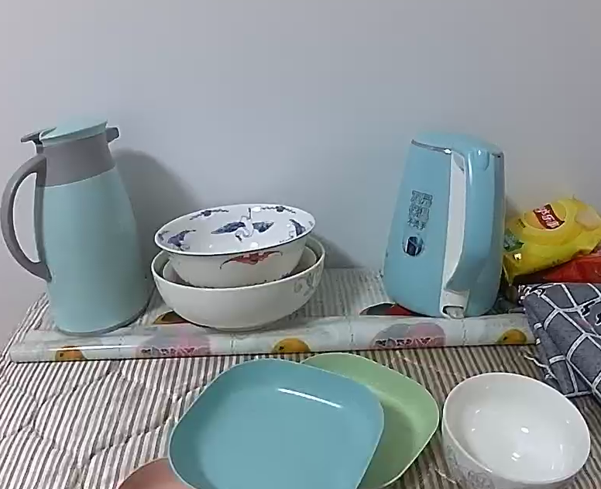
Of the pair the light blue kettle at [445, 224] and the big white bowl at [516, 437], the one farther out is the light blue kettle.
Of the pair the light blue jug at [81, 232] and the blue plate at [276, 437], the one farther out is the light blue jug.
Of the pair the point at [165, 355] and the point at [559, 131], the one farther out is the point at [559, 131].
Of the pair the point at [158, 330] and the point at [320, 223], the one farther out is the point at [320, 223].
Measured point to point, the big white bowl at [516, 437] and the light blue kettle at [445, 224] are 23.6 cm apart.
As far as I can tell, the point at [391, 12] is 54.6 cm from the camera.
